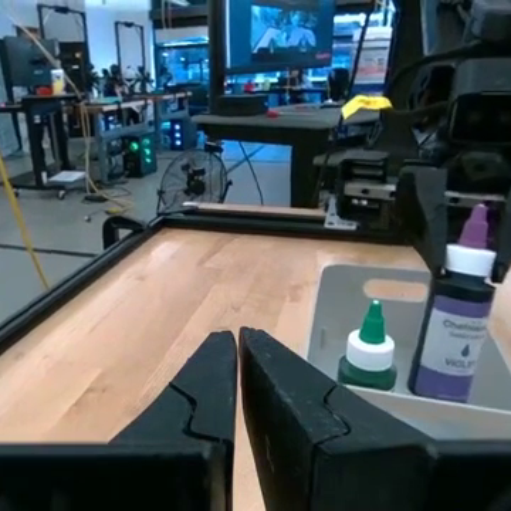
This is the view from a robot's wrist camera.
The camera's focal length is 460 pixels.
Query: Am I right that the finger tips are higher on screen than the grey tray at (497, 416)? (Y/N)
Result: Y
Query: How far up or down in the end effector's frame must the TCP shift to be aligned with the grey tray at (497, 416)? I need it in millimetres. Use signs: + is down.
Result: 103
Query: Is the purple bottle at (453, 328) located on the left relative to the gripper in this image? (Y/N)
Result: N
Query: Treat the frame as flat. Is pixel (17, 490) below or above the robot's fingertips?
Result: below
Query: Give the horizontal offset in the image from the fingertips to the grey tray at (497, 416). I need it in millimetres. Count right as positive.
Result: 149
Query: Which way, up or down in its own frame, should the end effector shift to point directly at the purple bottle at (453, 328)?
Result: down
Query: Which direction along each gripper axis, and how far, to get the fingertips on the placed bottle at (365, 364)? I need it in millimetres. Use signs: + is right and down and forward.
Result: (96, 100, 145)
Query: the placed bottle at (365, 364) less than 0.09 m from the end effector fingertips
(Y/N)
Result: N
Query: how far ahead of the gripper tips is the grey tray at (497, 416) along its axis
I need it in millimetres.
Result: 99
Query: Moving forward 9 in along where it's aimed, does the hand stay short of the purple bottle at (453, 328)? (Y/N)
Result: N
